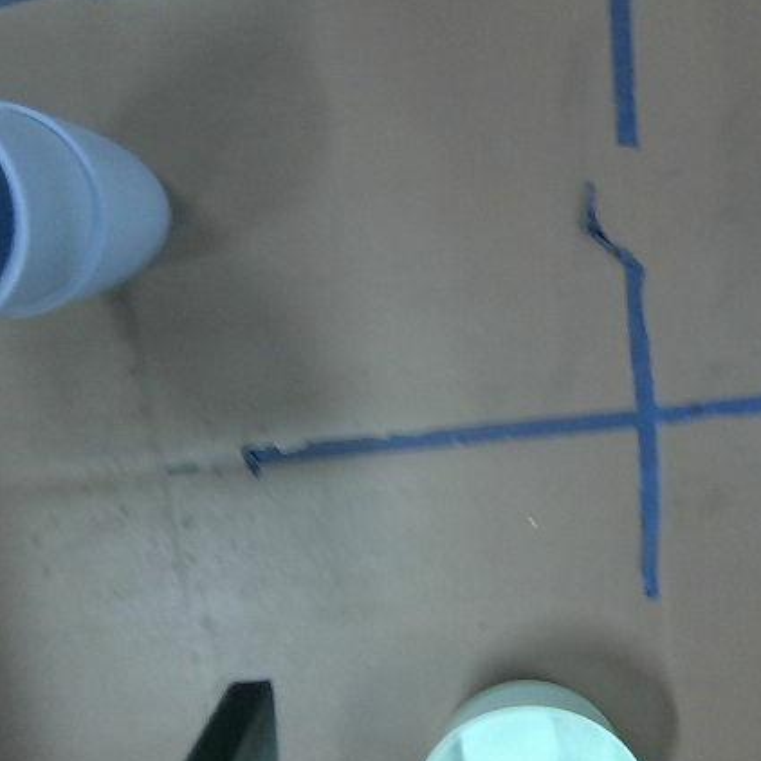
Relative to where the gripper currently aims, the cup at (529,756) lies 2.3 cm to the right and 16.9 cm down.
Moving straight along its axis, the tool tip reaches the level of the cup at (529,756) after 28.7 cm.
